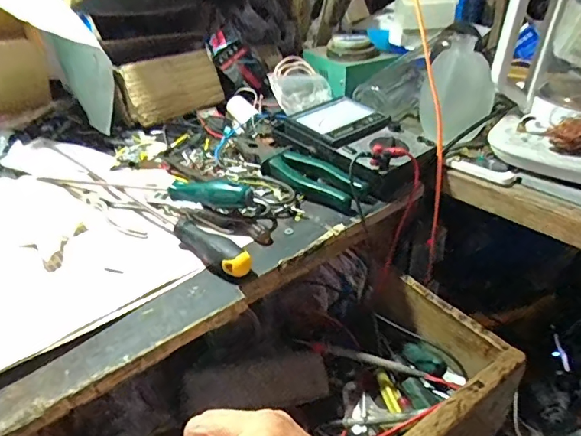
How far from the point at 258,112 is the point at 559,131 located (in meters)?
0.38

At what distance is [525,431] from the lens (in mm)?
696

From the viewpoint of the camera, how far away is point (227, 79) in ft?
2.32

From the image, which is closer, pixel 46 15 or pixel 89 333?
pixel 89 333

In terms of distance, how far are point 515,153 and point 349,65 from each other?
0.26m

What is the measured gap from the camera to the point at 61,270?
457 millimetres

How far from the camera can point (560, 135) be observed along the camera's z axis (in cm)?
50.6

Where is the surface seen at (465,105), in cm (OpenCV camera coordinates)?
(22.3, -14.2, 59.9)

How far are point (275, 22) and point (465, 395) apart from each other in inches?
25.37

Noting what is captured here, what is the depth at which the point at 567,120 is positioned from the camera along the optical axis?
1.673ft

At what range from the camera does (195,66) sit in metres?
0.67

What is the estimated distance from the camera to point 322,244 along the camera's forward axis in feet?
1.58

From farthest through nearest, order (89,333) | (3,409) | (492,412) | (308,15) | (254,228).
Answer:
(308,15), (492,412), (254,228), (89,333), (3,409)

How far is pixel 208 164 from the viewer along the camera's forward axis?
61.1 cm

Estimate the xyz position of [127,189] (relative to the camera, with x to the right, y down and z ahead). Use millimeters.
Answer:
(-187, -33, 540)

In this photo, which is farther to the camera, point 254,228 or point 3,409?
point 254,228

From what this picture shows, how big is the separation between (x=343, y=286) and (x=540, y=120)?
0.997ft

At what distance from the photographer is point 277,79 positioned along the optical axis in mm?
691

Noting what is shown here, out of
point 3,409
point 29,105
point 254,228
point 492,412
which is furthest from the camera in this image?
point 29,105

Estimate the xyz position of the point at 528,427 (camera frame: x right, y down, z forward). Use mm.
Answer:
(350, 309, 695)

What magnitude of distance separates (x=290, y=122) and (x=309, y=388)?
31.4 centimetres

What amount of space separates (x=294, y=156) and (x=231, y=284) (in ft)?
0.70

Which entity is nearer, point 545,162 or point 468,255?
point 545,162
